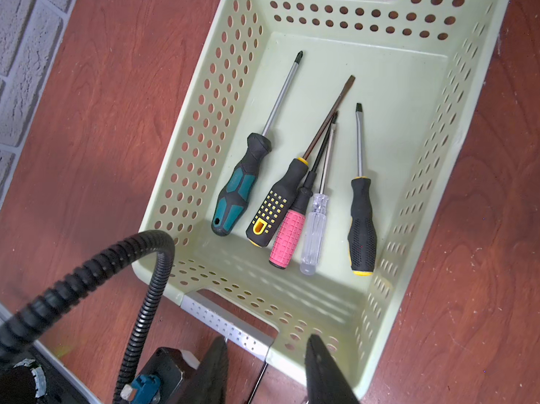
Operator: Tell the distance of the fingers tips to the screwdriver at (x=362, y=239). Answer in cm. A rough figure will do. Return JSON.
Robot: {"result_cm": 15}
